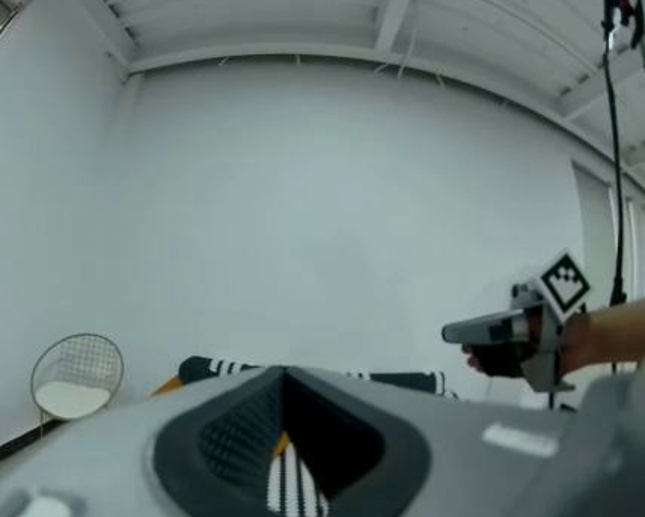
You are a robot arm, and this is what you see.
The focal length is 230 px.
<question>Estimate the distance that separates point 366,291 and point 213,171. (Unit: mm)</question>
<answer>Approx. 1263 millimetres.</answer>
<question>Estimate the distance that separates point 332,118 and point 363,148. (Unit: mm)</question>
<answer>Approx. 307 millimetres.</answer>
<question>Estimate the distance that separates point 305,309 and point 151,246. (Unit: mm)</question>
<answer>Approx. 1109 millimetres.</answer>
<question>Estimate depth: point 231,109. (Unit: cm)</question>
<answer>Approx. 135 centimetres.</answer>
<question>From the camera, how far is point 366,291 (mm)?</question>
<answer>Approx. 1404 millimetres.</answer>
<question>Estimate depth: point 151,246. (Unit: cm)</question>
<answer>Approx. 123 centimetres.</answer>
